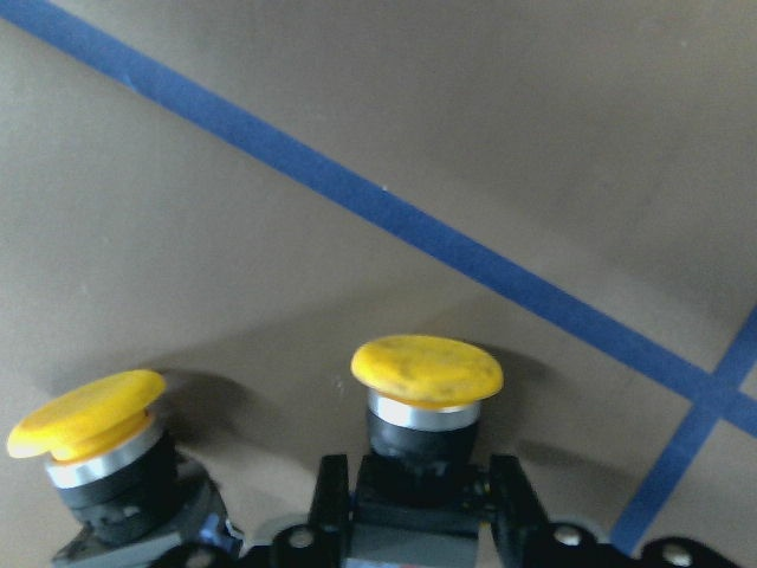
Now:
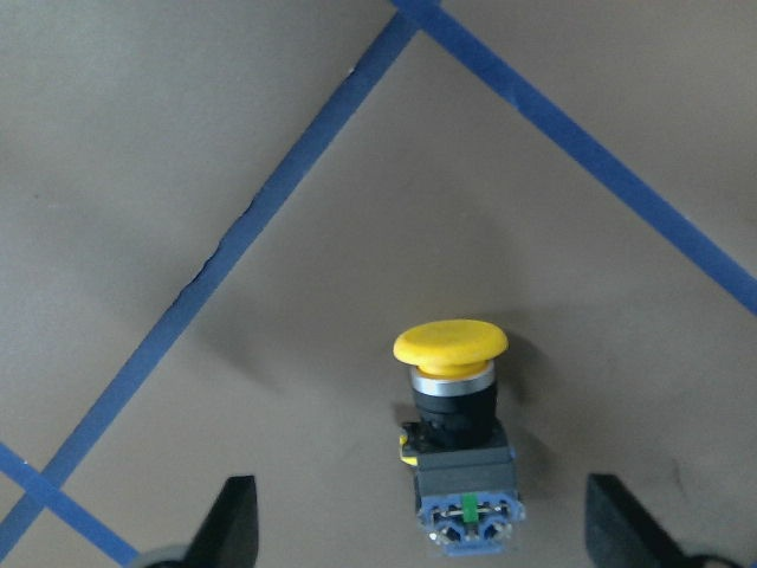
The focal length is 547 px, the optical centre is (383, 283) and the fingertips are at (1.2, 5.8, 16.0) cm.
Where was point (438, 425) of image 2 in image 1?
[96, 520]
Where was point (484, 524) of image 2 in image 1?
out of view
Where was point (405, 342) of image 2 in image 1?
[19, 431]
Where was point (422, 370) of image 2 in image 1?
[55, 458]
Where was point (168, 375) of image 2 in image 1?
out of view
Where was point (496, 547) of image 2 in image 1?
out of view
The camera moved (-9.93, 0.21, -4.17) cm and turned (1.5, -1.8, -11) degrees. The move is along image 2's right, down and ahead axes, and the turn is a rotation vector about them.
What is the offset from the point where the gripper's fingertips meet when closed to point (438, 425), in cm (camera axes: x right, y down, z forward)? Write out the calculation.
Same point in image 1: (96, 520)
Lens distortion: small
Corrected for the turn = (96, 520) rotated by (-1.5, 1.8, 11) degrees = (74, 475)
Parallax in x = 74 - 438 = -364 px
Pixels from centre = 74 - 383 = -309 px
Depth = (focal length * move right - pixels from centre * move ahead) / parallax = (547 * (-9.93) - (-309) * (-4.17)) / (-364) = (-5431.71 - 1288.53) / (-364) = -6720.24 / (-364) = 18.5 cm
Right of the camera = (x - centre x) * depth / focal length = (438 - 383) * 18.5 / 547 = 1.9 cm
Down from the camera = (y - centre y) * depth / focal length = (425 - 283) * 18.5 / 547 = 4.8 cm
From the fingertips = (right, down, depth) - fingertips = (1.9, 4.8, 18.5) - (1.2, 5.8, 16.0) = (0.7, -1.0, 2.5) cm
Would closing now pinch that exact spot? no
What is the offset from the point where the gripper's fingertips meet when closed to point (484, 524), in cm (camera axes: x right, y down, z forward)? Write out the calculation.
Same point in image 1: out of view, so can't triangulate
Depth ≈ 18.6 cm
Right of the camera = (x - centre x) * depth / focal length = (484 - 383) * 18.6 / 547 = 3.4 cm
Down from the camera = (y - centre y) * depth / focal length = (524 - 283) * 18.6 / 547 = 8.2 cm
From the fingertips = (right, down, depth) - fingertips = (3.4, 8.2, 18.6) - (1.2, 5.8, 16.0) = (2.2, 2.4, 2.6) cm
Would closing now pinch that exact spot? no
